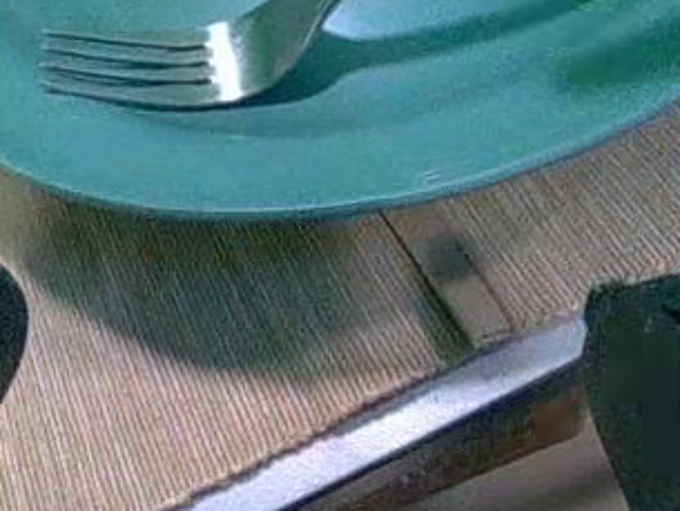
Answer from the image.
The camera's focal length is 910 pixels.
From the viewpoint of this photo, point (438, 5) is 18.3 cm away.
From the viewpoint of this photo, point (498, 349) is 16.3 cm away.
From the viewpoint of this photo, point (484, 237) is 17.0 cm away.
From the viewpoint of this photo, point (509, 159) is 13.0 cm away.
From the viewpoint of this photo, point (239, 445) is 16.4 cm away.
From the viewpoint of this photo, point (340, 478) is 16.0 cm away.
